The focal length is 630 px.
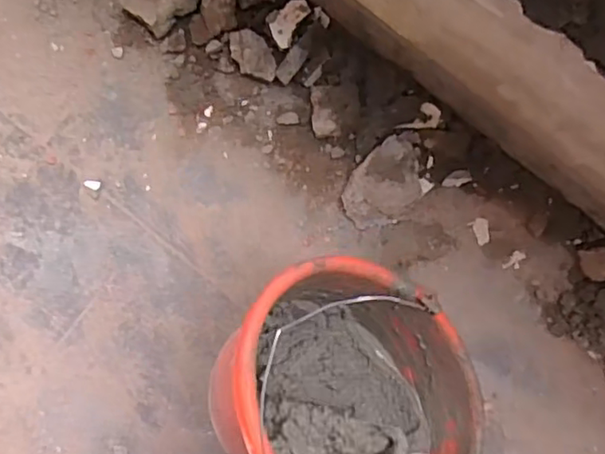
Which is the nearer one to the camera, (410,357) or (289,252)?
(410,357)

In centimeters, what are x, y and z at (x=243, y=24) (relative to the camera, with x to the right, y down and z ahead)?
(-6.8, -23.0, 71.0)

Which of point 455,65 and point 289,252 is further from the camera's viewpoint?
point 289,252

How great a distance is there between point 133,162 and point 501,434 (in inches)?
20.78

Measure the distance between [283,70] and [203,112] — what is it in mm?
104

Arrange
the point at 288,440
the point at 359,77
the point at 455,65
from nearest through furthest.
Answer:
the point at 288,440, the point at 455,65, the point at 359,77

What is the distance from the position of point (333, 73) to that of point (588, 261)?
1.160 ft

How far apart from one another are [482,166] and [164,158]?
36.2cm

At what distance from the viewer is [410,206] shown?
0.721 m

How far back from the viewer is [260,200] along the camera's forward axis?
720 mm

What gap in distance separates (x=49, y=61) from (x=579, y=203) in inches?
24.39

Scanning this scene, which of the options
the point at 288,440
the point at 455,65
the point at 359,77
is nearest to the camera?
the point at 288,440

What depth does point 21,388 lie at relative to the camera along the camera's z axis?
72.5cm

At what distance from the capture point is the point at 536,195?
719 millimetres

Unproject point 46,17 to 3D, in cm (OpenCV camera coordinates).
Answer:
(-30.0, -24.6, 72.2)

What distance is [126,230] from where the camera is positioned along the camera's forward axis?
722mm

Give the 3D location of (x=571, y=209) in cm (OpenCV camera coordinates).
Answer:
(30.0, -2.0, 71.7)

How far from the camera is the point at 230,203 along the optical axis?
0.722 meters

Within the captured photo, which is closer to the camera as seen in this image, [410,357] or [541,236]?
[410,357]

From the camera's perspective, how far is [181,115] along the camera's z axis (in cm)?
72.1

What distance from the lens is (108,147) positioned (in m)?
0.726

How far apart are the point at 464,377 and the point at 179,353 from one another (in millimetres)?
327

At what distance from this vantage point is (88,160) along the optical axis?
72.6 cm
